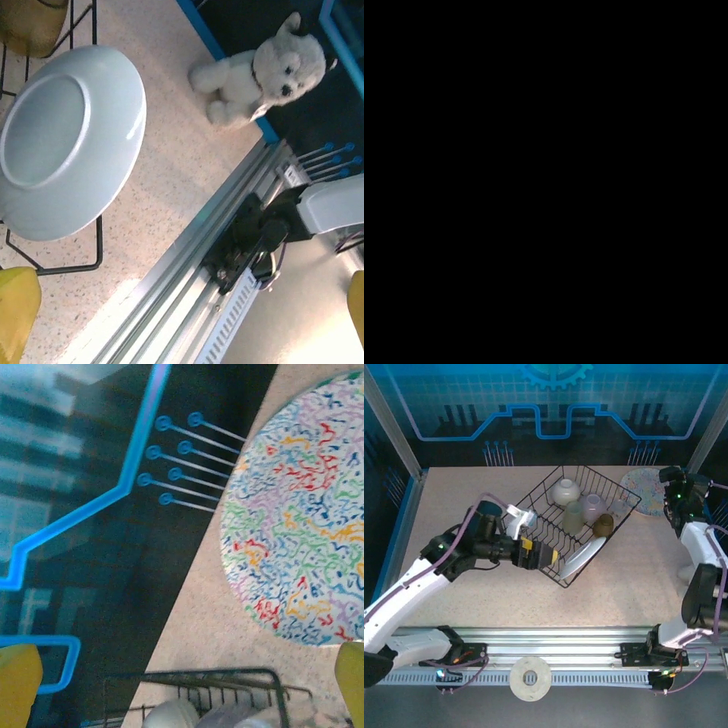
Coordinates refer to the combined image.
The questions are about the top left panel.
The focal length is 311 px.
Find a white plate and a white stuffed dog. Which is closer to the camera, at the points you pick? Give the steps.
White plate: pixel (67, 141), depth ≈ 25.7 cm
White stuffed dog: pixel (264, 72), depth ≈ 50.5 cm
Comparison: 25.7 < 50.5
Closer: white plate
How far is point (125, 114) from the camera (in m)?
0.254
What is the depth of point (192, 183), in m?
0.519
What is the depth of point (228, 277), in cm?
49.0
